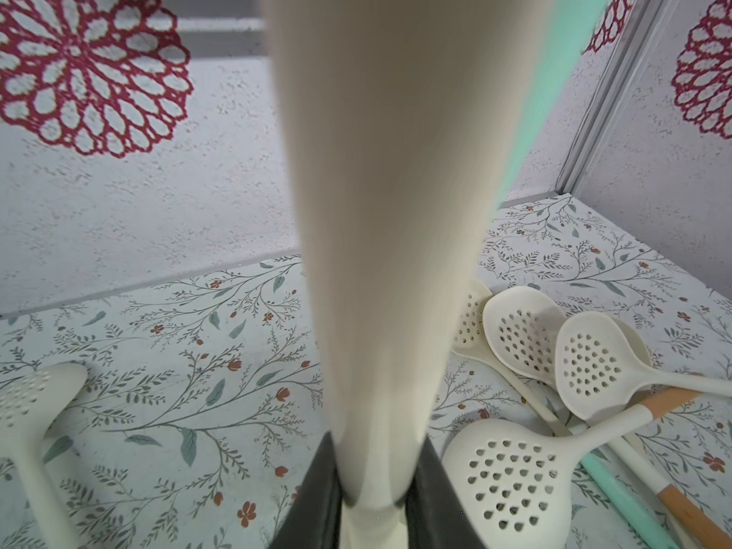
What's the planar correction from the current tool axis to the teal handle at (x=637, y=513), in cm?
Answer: It's 22.7 centimeters right and 21.4 centimeters down in the gripper's frame.
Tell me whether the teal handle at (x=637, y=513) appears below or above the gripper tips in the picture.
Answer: In the picture, the teal handle at (x=637, y=513) is below the gripper tips.
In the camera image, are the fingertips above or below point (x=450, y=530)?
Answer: In the camera image, the fingertips are above point (x=450, y=530).
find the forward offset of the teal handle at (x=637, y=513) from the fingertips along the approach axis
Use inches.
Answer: Looks like 3.5 inches.
